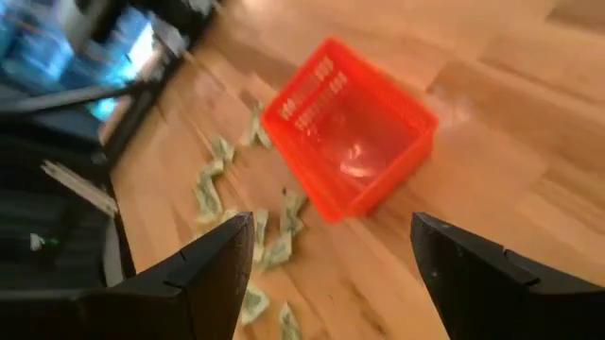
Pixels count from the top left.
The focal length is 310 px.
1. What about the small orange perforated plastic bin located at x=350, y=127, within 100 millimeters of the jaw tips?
nope
